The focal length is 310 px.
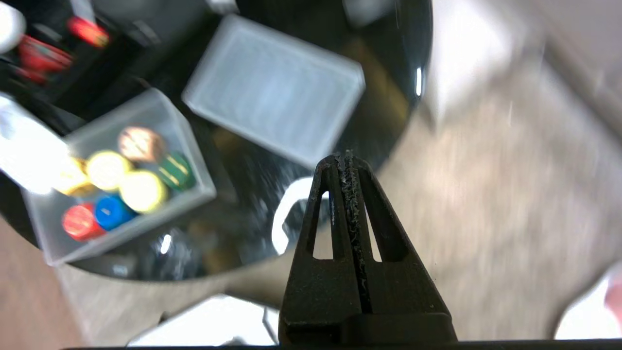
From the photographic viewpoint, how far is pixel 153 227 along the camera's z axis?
52.5 centimetres

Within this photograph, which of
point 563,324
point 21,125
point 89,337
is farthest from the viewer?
point 89,337

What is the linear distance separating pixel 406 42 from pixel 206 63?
372 mm

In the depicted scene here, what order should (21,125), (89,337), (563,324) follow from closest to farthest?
(21,125) < (563,324) < (89,337)

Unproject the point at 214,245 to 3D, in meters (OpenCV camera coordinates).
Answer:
(-0.164, 0.118, 0.527)

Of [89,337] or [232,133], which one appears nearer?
[232,133]

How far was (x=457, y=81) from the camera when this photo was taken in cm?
83.1

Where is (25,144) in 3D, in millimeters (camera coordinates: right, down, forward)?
(-498, -54, 542)

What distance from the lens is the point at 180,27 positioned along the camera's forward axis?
61.9cm

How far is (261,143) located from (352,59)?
0.728ft

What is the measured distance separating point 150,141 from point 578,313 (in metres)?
1.077

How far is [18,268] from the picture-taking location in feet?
3.323

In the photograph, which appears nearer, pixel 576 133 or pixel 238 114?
pixel 238 114

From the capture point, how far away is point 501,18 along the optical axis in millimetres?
835

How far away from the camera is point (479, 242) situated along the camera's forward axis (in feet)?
2.818

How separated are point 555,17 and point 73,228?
42.62 inches

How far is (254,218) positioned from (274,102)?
8.20 inches

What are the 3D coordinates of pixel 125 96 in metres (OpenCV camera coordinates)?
(-0.344, -0.146, 0.577)

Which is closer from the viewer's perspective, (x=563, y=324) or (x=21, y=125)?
(x=21, y=125)

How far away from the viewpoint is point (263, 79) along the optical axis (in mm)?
576

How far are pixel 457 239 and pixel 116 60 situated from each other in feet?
2.952

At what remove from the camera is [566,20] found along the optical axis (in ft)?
2.323

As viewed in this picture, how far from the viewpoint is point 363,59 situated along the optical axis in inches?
22.10
